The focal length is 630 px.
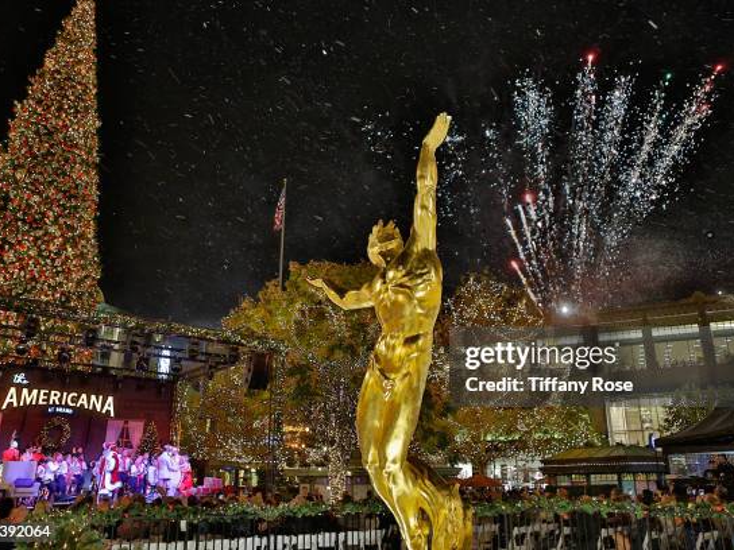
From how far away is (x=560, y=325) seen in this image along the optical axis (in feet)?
120

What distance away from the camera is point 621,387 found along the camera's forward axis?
24.3 metres

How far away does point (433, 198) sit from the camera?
193 inches

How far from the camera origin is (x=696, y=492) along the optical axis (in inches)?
543

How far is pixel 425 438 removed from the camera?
18822 mm

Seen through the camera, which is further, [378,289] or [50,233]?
[50,233]

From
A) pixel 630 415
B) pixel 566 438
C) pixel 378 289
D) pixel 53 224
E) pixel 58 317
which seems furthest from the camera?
pixel 630 415

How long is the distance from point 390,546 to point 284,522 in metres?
1.94

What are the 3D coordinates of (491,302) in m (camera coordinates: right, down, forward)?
(5.21, 1.16, 26.37)

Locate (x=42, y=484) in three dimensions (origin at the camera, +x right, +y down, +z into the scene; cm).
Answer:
(-880, 570, 1732)

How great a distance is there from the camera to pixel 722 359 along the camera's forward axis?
3751cm

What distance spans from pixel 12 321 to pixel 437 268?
18899mm

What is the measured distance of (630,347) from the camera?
40626mm

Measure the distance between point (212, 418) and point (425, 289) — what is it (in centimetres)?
2375

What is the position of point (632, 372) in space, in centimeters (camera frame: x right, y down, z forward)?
(1602, 591, 3808)

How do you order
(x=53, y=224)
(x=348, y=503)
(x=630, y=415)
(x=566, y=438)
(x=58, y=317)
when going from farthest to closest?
(x=630, y=415)
(x=566, y=438)
(x=53, y=224)
(x=58, y=317)
(x=348, y=503)

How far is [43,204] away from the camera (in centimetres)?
2087

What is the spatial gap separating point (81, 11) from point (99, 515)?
20618mm

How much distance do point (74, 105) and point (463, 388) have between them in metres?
17.0

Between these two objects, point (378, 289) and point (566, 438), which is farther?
point (566, 438)

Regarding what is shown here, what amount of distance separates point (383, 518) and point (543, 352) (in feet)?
50.8

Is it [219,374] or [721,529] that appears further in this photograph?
[219,374]

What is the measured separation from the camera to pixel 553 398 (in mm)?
24735
